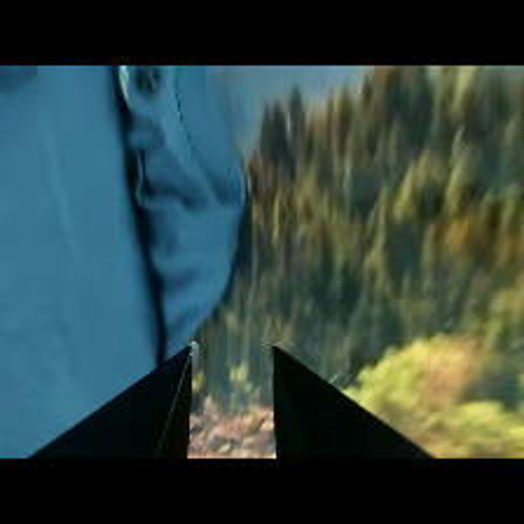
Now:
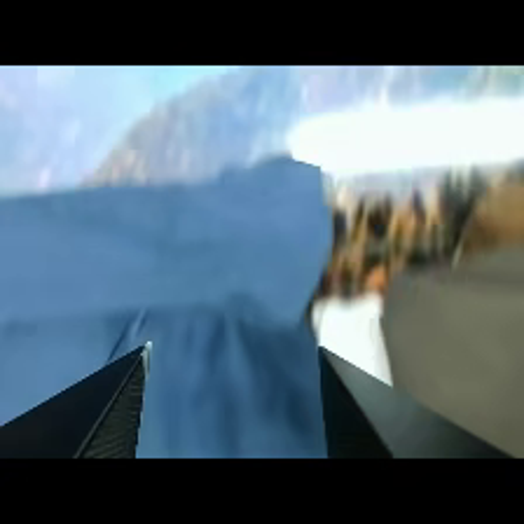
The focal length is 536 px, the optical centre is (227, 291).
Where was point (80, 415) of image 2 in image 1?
on the gripper
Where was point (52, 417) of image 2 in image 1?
on the gripper
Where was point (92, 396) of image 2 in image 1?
on the gripper
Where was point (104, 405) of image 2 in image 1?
on the gripper
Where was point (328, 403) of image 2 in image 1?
on the gripper
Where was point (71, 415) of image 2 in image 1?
on the gripper
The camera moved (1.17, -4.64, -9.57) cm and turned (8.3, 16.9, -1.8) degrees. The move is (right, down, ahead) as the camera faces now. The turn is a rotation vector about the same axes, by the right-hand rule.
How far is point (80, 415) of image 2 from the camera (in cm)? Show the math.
In image 1: it moves with the camera, so can't triangulate
Depth by eye ~ 13.9 cm
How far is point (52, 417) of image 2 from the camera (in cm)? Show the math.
In image 1: it moves with the camera, so can't triangulate
Depth by eye ~ 13.7 cm
